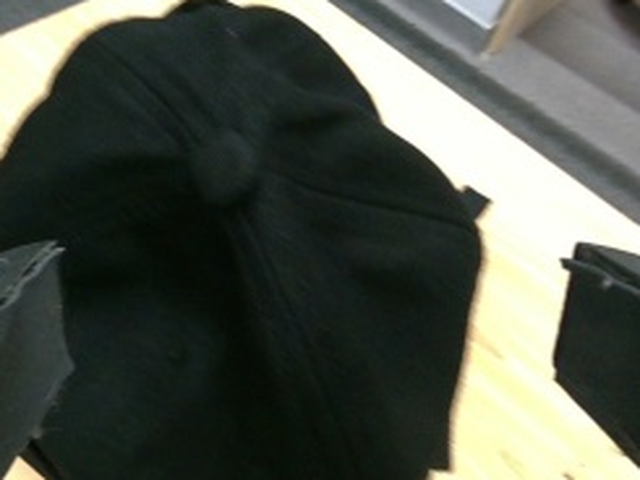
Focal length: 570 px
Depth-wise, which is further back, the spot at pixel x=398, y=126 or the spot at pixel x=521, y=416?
the spot at pixel x=398, y=126

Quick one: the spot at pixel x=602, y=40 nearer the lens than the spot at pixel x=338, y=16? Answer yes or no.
no

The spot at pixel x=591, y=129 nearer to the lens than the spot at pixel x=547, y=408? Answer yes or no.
no

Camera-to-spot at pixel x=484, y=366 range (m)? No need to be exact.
0.40 metres

